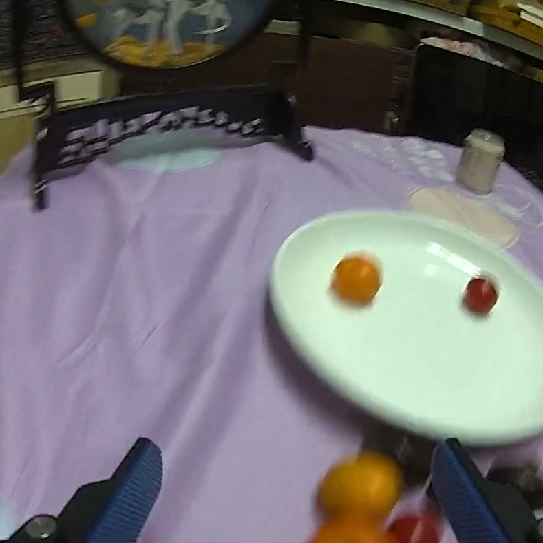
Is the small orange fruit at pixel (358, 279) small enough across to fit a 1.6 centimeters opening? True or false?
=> false
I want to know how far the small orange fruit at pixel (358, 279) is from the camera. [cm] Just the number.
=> 32
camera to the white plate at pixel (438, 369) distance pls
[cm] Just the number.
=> 29
